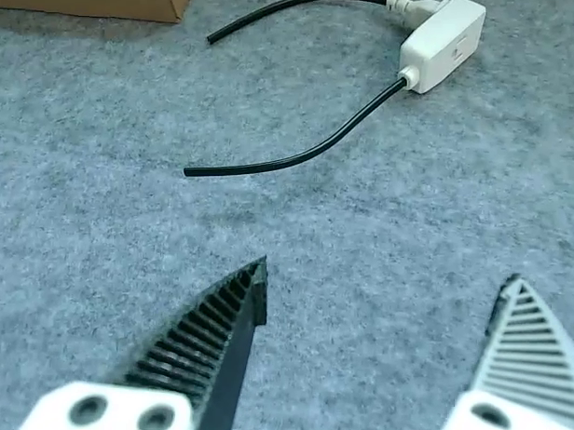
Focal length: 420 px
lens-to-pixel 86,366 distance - 8.2 in
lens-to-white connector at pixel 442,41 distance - 10.0 in
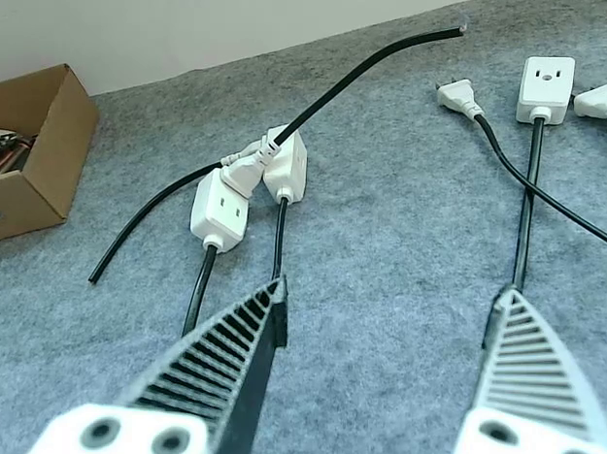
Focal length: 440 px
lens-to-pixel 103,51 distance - 16.0 in
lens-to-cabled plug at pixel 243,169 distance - 10.4 in
